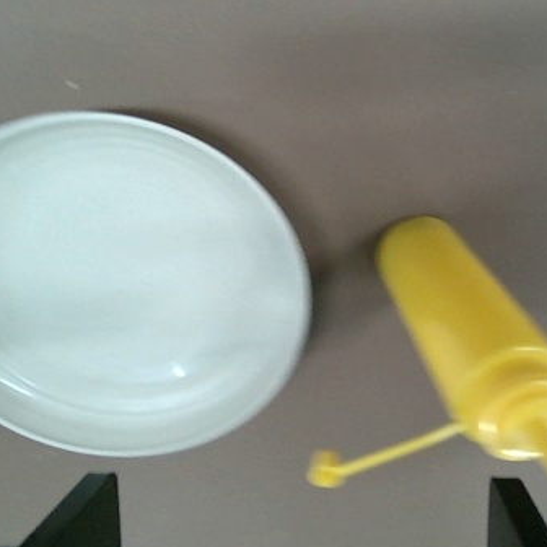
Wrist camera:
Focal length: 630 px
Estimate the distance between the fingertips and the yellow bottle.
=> 0.093 m
